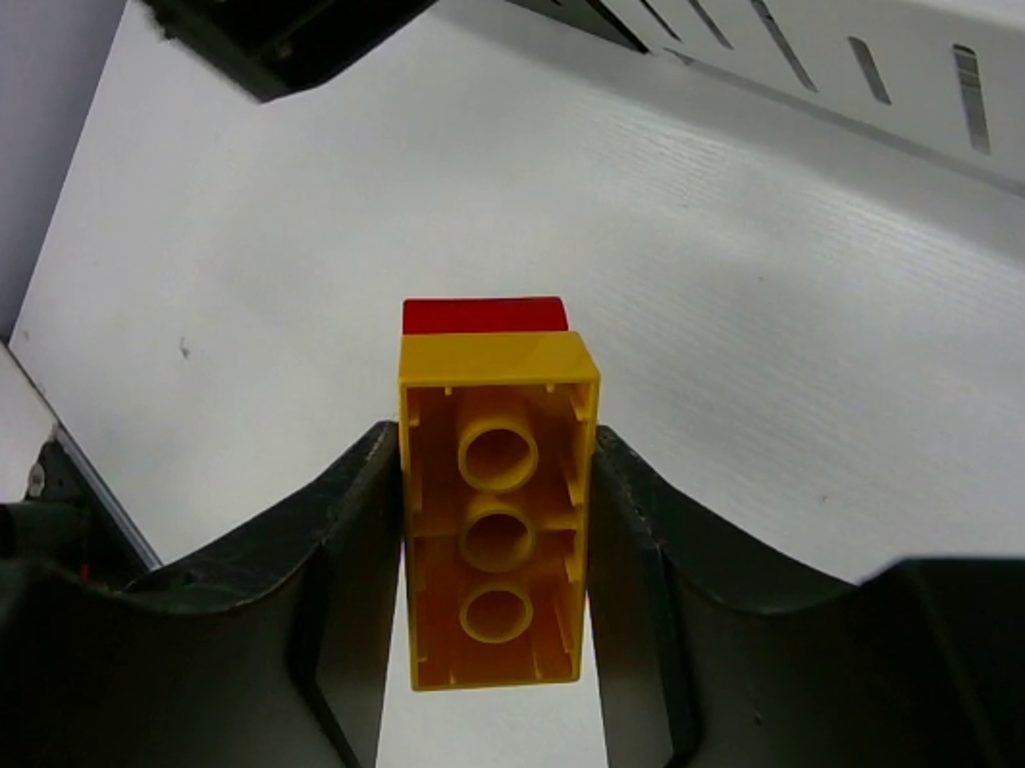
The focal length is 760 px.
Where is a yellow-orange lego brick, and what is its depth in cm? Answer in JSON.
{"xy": [496, 405], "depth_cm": 12.4}
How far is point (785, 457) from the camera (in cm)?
30.1
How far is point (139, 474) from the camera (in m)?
0.577
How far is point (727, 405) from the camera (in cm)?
31.7
